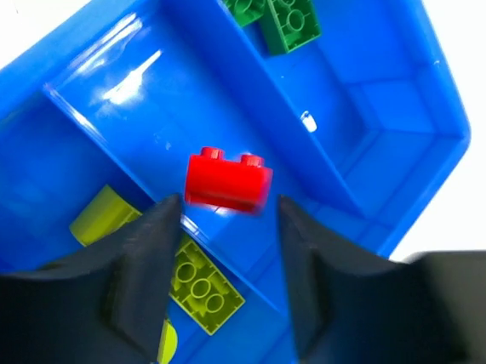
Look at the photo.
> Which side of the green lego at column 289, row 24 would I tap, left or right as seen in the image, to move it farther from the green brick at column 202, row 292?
left
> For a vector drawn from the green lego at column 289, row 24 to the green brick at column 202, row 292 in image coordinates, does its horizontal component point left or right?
left
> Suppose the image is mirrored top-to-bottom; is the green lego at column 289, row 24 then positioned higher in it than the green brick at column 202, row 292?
no
